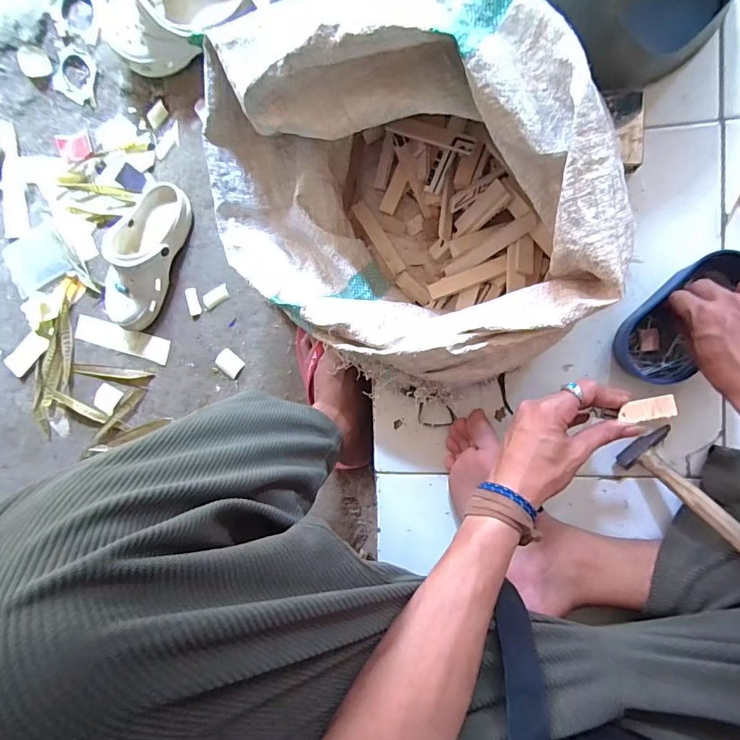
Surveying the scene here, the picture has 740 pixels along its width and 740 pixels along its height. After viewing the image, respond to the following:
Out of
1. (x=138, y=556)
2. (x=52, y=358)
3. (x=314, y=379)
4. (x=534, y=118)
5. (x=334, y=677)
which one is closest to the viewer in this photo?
(x=138, y=556)

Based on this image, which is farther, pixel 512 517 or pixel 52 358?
pixel 52 358

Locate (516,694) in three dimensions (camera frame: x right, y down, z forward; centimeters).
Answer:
(10.8, 24.0, 31.0)

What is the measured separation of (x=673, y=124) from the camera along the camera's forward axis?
1.586ft

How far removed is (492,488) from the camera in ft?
1.232

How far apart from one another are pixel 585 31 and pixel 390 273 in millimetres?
298

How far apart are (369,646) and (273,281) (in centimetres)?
37.2

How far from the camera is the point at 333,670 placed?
0.286 meters

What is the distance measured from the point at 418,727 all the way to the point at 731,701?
10.57 inches

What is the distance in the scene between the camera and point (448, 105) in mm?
357

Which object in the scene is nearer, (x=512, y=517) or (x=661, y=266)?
(x=512, y=517)

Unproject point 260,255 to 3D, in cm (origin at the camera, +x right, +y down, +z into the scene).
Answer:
(-12.8, -13.4, 51.9)

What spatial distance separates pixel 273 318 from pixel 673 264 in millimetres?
540

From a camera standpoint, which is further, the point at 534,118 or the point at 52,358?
the point at 52,358

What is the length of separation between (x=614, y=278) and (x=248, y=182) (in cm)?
40.7

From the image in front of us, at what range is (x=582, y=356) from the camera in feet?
1.656

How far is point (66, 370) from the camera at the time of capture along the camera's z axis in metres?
0.786

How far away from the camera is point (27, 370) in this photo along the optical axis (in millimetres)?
798

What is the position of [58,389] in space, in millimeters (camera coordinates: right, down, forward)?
(-550, 35, 782)

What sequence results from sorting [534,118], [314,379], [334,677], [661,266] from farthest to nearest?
1. [314,379]
2. [661,266]
3. [534,118]
4. [334,677]

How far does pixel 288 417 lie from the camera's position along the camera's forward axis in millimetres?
457

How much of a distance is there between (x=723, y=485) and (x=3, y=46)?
1.237m

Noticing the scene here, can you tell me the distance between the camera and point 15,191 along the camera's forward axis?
0.799 m
